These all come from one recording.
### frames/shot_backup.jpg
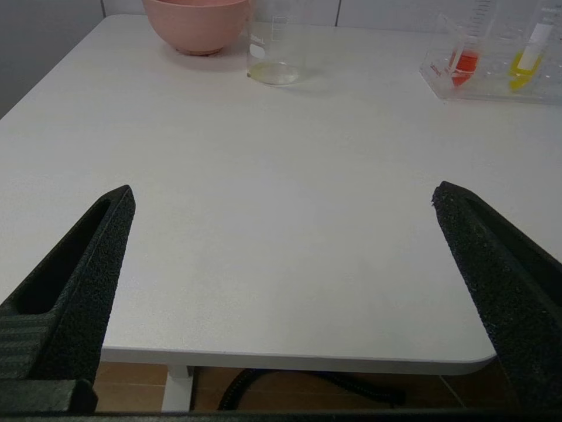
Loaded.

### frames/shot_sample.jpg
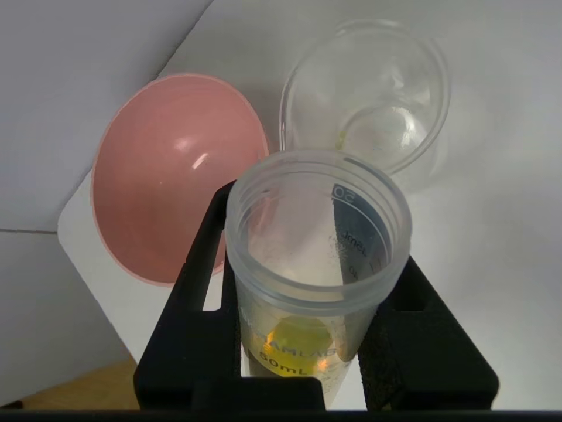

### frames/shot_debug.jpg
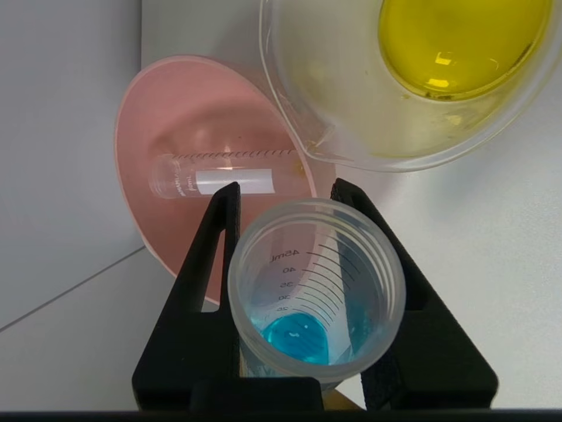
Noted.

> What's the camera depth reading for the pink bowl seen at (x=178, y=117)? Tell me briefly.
Depth: 25 cm.
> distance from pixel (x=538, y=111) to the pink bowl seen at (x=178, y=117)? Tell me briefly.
~20 cm
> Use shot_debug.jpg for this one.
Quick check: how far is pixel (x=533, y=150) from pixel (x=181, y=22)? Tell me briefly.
Approximately 24 cm.
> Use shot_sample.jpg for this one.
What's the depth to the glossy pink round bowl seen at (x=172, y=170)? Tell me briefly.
Approximately 33 cm.
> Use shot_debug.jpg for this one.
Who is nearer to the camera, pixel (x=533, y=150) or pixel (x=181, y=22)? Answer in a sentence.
Pixel (x=533, y=150) sits closer.
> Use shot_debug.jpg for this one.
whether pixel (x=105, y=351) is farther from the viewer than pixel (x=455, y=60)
Yes.
